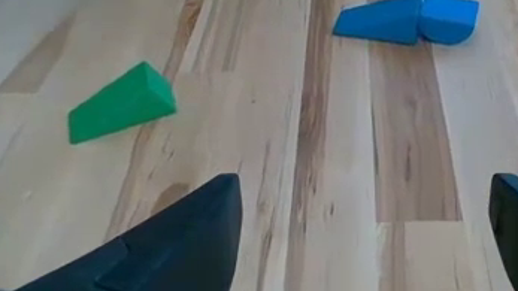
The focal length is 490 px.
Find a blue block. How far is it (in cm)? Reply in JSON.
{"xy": [447, 12], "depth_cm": 33.0}
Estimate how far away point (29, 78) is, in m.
0.336
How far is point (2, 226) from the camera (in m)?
0.254
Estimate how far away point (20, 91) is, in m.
0.327
